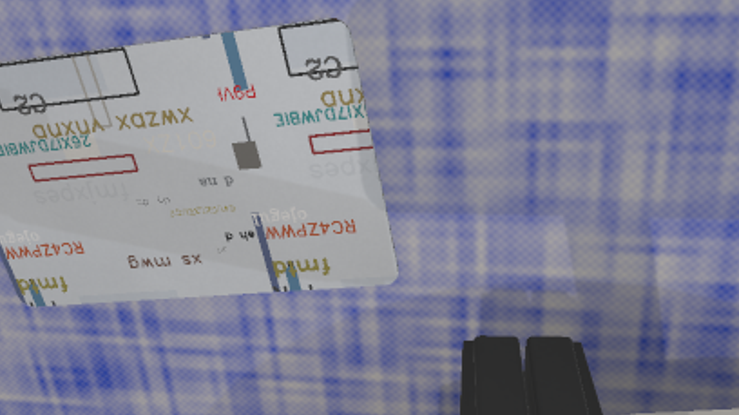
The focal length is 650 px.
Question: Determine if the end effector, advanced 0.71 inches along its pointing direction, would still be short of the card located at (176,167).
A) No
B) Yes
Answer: B

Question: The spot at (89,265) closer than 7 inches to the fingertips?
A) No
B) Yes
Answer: B

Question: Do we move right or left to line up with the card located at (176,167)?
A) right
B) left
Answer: B

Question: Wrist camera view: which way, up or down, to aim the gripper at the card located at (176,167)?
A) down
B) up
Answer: B

